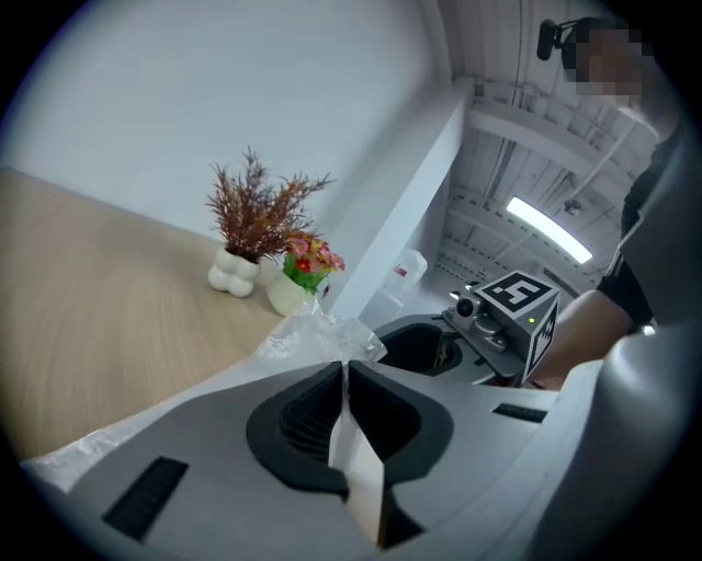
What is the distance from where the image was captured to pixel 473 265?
393.2cm

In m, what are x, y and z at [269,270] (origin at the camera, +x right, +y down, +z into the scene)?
(-0.283, -0.028, 0.553)

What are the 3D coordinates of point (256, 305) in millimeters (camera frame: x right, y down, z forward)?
(-199, 59, 325)

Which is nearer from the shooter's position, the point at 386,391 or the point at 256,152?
the point at 386,391

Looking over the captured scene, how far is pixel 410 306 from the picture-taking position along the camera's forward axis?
454.8cm

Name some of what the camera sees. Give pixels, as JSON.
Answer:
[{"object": "bag", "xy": [317, 336]}]

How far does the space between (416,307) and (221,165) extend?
15.955ft

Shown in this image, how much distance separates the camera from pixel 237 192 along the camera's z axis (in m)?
0.222

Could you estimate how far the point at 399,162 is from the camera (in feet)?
2.863

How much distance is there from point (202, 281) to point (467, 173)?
332.7cm

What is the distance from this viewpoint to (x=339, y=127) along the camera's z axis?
0.612m

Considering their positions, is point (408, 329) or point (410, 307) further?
point (410, 307)

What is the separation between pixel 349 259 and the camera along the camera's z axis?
901 millimetres

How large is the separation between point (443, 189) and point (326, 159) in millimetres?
2404

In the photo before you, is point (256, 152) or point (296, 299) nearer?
point (296, 299)

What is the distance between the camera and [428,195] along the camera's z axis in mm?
1152

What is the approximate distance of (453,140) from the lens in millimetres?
1022

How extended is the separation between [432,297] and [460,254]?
4.796ft
